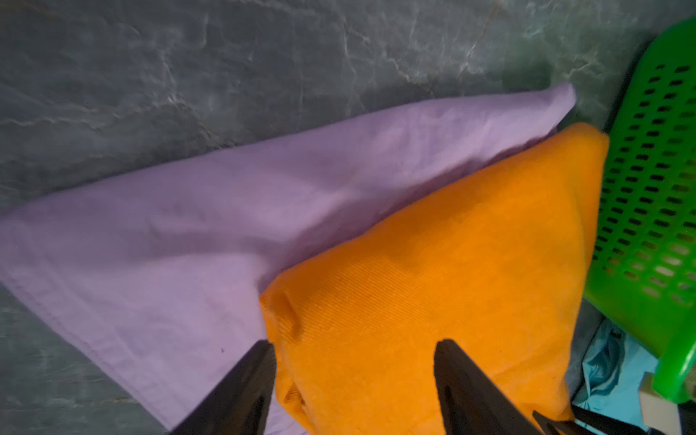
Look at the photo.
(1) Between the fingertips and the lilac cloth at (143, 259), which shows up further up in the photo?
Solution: the lilac cloth at (143, 259)
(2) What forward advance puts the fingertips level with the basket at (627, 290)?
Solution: about 7.1 cm
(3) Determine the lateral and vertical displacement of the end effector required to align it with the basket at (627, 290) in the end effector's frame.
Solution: 20.1 cm right, then 3.7 cm down
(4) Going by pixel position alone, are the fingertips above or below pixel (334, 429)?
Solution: above
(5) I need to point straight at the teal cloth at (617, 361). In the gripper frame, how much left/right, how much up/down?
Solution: 34.1 cm right, then 20.8 cm down
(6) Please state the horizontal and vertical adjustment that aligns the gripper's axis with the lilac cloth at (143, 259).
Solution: 9.2 cm left, then 2.2 cm up
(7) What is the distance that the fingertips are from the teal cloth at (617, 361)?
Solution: about 42.1 cm
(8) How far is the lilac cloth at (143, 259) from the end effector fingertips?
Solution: about 9.9 cm
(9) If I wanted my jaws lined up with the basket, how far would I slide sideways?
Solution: 20.1 cm right
